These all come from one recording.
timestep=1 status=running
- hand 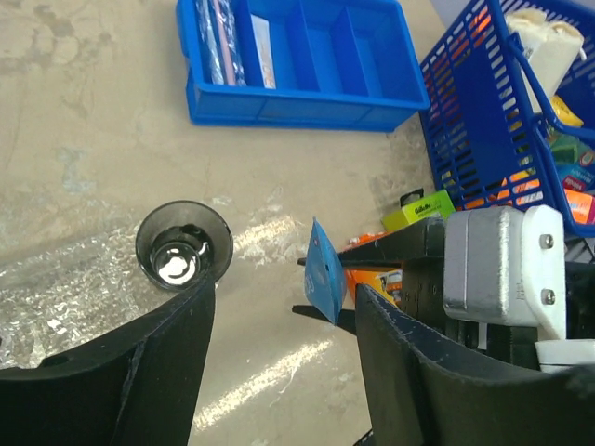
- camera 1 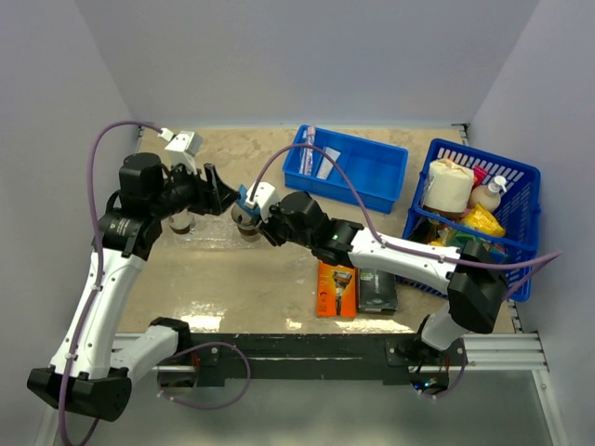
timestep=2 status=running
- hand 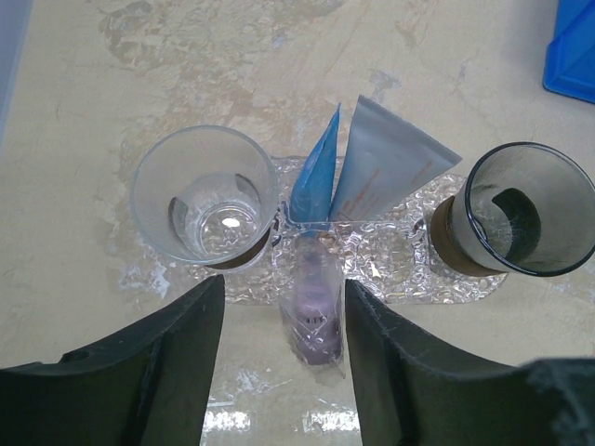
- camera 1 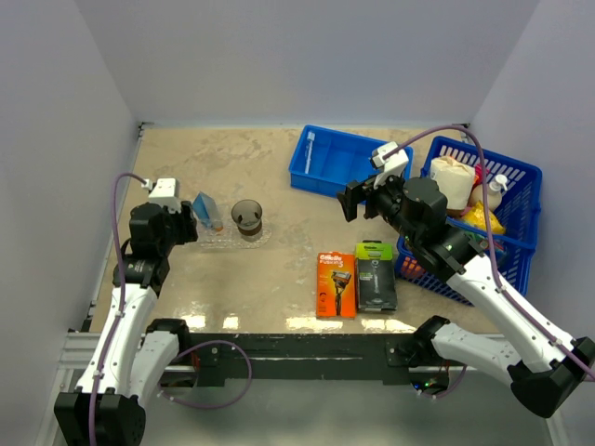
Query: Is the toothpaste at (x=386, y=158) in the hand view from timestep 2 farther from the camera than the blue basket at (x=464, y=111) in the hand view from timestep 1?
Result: No
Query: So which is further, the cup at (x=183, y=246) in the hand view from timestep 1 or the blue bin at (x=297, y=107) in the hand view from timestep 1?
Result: The blue bin
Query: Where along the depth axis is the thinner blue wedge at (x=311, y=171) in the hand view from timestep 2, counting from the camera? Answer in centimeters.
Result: Approximately 16.3 centimeters
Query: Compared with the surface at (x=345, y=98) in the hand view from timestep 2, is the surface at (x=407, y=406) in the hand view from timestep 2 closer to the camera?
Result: Yes
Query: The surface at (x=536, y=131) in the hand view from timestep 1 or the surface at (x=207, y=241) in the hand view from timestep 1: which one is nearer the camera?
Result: The surface at (x=207, y=241) in the hand view from timestep 1
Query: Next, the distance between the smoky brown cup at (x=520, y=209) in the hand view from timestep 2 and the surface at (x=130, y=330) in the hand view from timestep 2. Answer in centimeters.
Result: Approximately 26.6 centimeters
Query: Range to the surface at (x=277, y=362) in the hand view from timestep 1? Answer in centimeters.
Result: Approximately 43.4 centimeters
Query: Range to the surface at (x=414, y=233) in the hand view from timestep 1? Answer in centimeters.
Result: Approximately 19.3 centimeters
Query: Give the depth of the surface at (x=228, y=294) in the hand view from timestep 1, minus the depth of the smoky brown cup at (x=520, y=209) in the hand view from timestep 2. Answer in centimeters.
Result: 17.2 centimeters
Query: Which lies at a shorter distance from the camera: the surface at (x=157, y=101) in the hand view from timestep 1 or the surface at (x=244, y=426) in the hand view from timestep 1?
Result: The surface at (x=244, y=426) in the hand view from timestep 1
